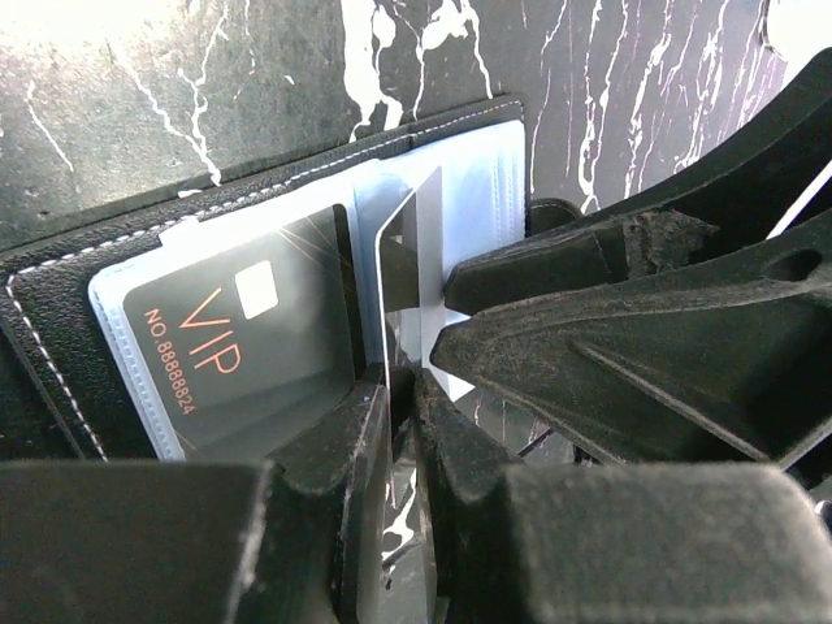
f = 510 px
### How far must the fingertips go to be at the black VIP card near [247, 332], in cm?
roughly 5.2cm

